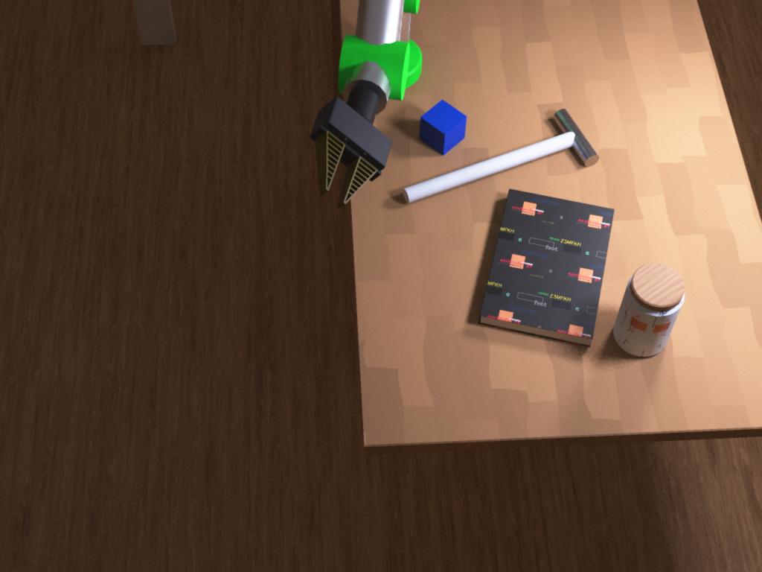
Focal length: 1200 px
checking depth order, the spot at pixel <501, 468> or the hammer at <511, 159> nearer the camera? hammer at <511, 159>
Length of the straight line joining the spot at pixel <62, 173> and the spot at pixel <669, 275> in cm? 176
distance camera the book at <548, 267>
(Unit: cm) 184
What depth would a depth sensor at the camera report for the jar at <649, 310> in cm? 168
How far away does the block at <443, 127> sit from the point where this was shot in cm? 195
Compute the depth of the spot at pixel <669, 275> in camera coordinates. (Unit: cm) 170
Looking at this photo, would you say the spot at pixel <62, 173> is nearer to the camera than the spot at pixel <357, 100>? No
What is the depth value of the spot at pixel <53, 8> in cm? 329
